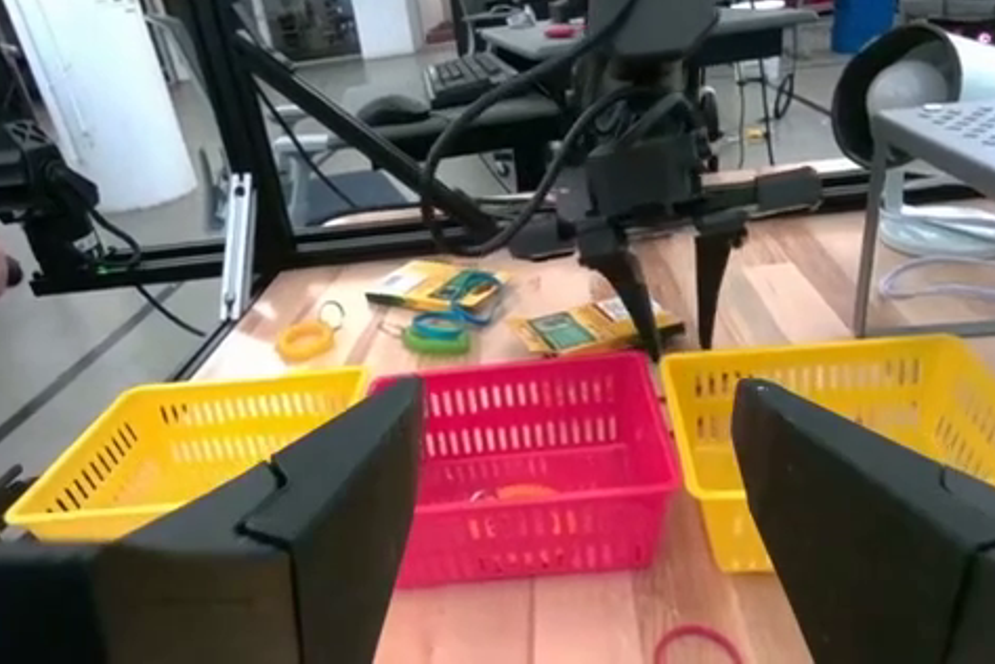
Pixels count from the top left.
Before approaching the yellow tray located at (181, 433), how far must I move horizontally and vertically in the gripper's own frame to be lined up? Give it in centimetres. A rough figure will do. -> In the tool frame, pointing the fingers straight at the yellow tray located at (181, 433) calls for a shift of 21cm left and 17cm down.
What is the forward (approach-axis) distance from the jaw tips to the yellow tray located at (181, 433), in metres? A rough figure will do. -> The approach depth from the fingertips to the yellow tray located at (181, 433) is about 0.26m.
